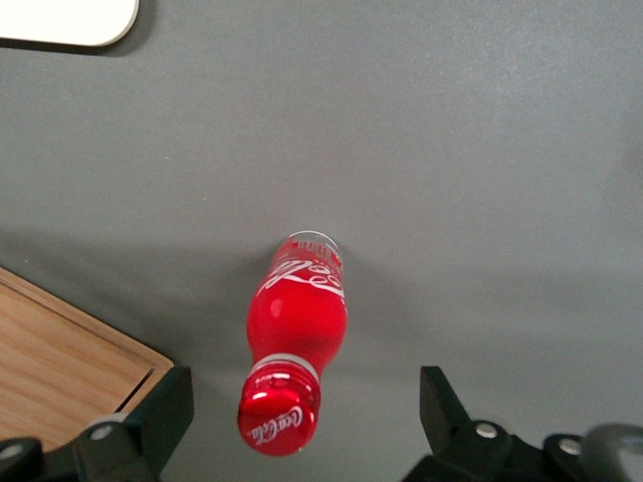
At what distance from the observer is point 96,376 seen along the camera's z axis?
0.861 ft

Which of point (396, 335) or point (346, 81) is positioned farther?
point (396, 335)

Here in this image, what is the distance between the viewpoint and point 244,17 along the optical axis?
0.873 ft

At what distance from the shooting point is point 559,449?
0.286 feet

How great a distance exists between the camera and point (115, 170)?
28.9cm

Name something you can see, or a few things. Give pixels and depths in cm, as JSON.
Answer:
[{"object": "coke bottle", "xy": [293, 332], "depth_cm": 16.8}]

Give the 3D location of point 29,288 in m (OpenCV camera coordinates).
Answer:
(-0.230, 0.037, 0.297)

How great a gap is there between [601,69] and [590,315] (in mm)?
193

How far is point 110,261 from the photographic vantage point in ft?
1.004

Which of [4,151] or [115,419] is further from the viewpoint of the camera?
[4,151]

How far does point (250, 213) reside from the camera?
298 millimetres

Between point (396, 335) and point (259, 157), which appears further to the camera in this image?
point (396, 335)

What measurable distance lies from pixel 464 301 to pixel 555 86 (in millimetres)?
174

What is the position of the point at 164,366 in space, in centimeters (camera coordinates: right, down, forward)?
(-13.0, 10.0, 31.0)

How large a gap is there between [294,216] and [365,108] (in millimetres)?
95

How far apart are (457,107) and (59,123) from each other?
0.956 feet

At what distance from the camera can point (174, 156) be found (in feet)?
0.943

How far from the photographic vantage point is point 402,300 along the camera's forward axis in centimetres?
31.6
